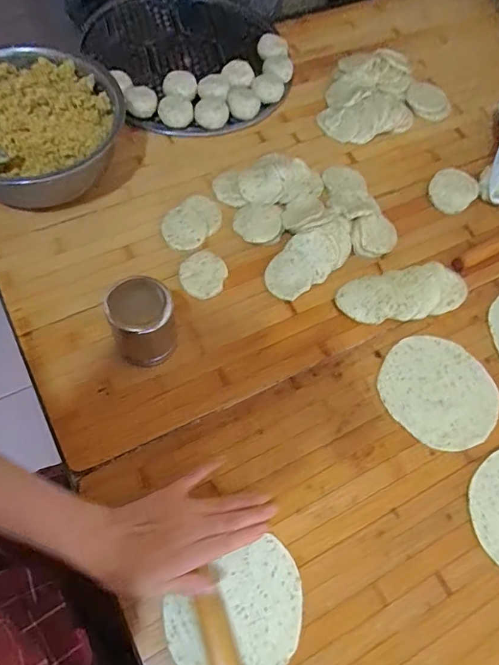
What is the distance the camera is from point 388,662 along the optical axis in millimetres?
369

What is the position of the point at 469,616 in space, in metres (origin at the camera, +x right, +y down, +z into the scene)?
(0.203, 0.263, 0.393)

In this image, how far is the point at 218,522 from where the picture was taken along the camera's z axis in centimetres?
39.1

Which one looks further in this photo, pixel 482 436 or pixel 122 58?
pixel 122 58

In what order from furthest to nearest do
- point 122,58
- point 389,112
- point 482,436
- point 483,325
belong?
point 122,58 > point 389,112 > point 483,325 > point 482,436

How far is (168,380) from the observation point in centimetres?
48.6

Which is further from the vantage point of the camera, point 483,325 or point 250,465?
point 483,325

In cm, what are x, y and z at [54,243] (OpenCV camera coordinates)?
(-24.4, -10.9, 56.9)

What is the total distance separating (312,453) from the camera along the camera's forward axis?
458mm

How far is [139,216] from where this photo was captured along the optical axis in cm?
59.5

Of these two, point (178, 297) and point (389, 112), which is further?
point (389, 112)

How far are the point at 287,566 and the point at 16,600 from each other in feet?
0.782

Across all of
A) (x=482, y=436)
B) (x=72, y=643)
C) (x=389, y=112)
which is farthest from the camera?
(x=389, y=112)

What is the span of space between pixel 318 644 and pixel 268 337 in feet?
1.022

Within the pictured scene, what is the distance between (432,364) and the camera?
52.1cm

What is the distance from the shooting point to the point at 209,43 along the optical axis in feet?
2.539

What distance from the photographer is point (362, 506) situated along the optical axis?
436 millimetres

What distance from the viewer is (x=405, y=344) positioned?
20.97 inches

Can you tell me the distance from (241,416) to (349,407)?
12.0 centimetres

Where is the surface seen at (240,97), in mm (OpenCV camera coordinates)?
(-14, -335, 685)

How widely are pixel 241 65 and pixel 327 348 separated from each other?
1.495ft

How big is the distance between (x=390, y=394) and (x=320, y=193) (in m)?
0.290

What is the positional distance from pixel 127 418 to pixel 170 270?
0.190m
